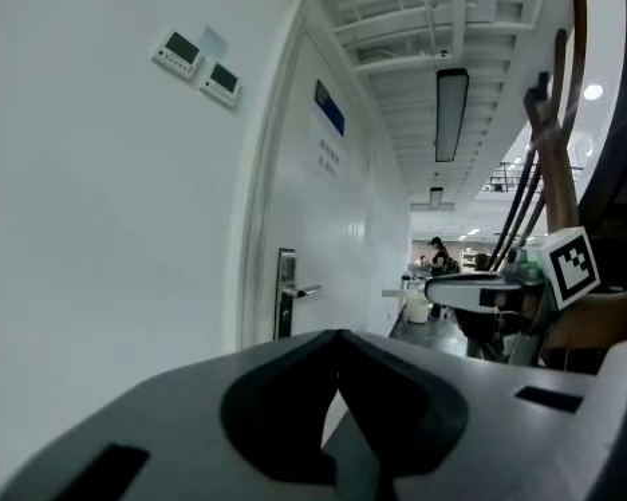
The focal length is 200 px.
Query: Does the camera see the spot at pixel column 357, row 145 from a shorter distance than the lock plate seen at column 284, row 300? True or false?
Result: false
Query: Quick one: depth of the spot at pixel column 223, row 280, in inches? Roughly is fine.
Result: Close to 17 in.
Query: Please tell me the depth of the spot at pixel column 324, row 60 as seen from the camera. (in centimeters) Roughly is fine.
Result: Roughly 71 cm.
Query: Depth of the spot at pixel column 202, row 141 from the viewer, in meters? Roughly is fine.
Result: Approximately 0.34 m.
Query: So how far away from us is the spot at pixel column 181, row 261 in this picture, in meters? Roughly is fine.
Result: Estimated at 0.34 m.
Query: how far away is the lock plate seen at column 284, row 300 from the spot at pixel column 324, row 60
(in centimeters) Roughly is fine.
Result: Around 104 cm.
